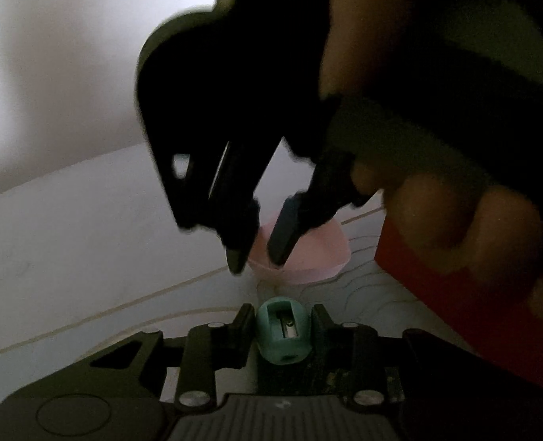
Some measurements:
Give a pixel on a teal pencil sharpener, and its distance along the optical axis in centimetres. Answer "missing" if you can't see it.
282,330, 12.4 centimetres

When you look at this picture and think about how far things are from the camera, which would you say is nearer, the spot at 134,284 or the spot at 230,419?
the spot at 230,419

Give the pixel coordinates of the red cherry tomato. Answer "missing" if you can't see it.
missing

